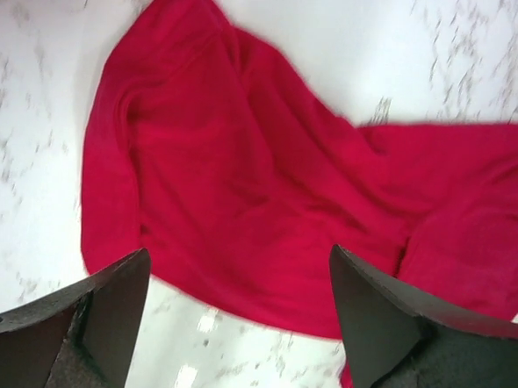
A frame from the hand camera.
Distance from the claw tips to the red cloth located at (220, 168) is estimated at 177 millimeters.
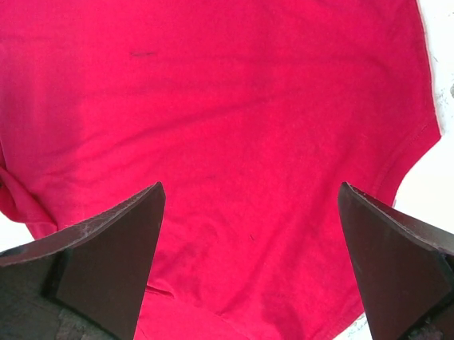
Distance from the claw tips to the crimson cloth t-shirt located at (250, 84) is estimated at 195 millimeters.
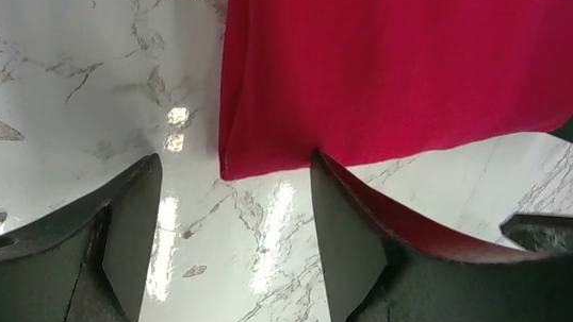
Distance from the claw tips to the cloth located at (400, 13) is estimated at 77 millimeters.
